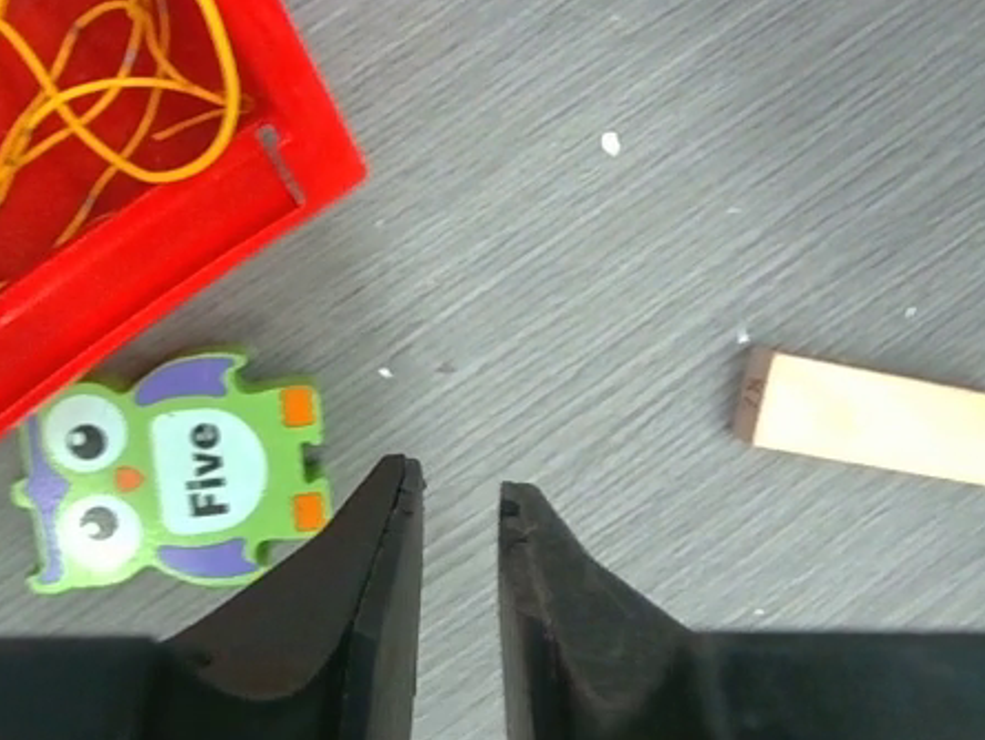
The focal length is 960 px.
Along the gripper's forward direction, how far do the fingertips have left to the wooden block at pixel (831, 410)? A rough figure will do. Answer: 0.07 m.
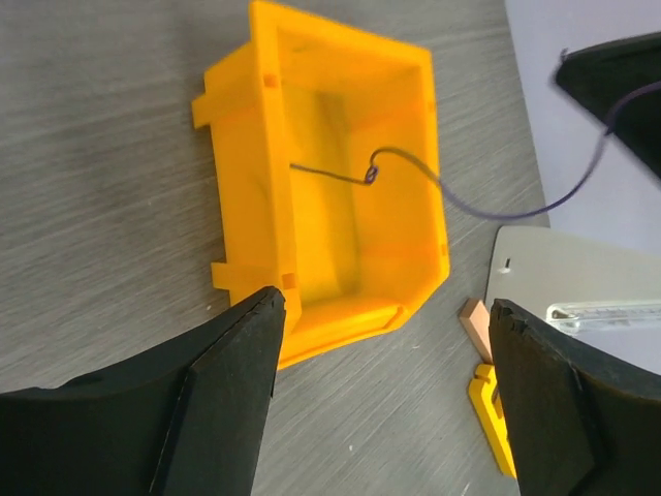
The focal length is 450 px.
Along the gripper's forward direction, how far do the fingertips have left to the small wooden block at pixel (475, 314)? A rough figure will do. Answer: 0.14 m.
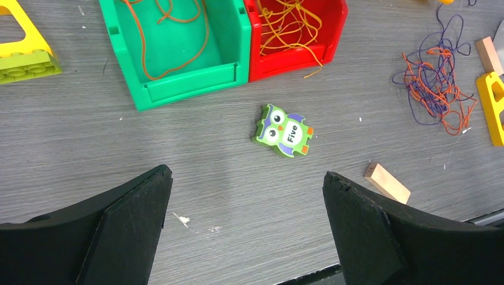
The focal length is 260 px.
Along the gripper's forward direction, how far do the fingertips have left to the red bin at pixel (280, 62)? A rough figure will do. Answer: 0.16 m.
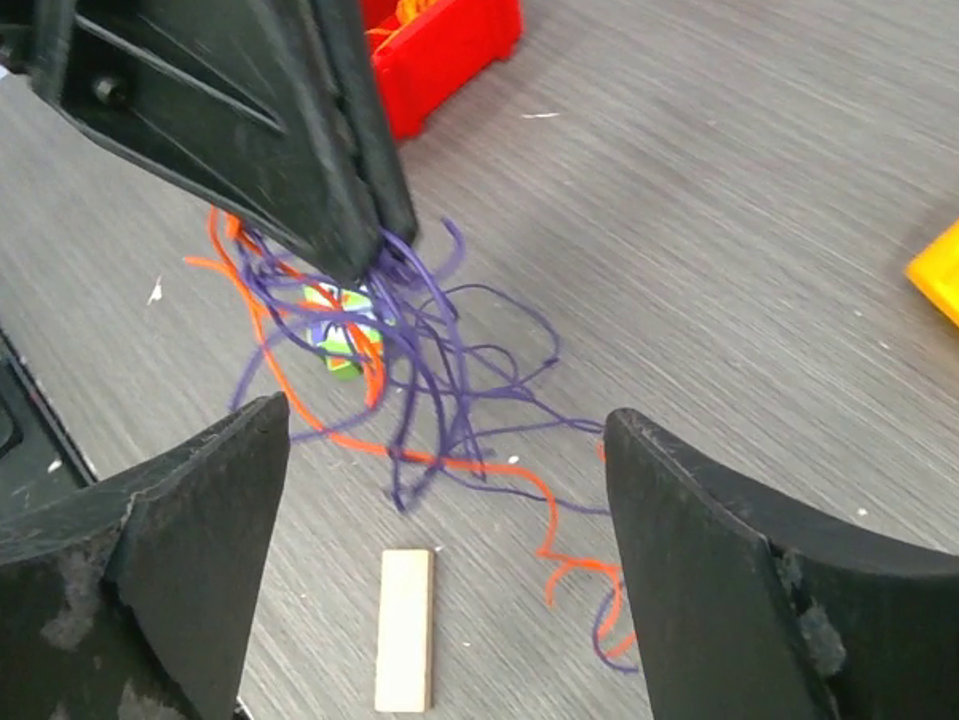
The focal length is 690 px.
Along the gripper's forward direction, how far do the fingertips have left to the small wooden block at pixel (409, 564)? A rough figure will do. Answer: 0.05 m.
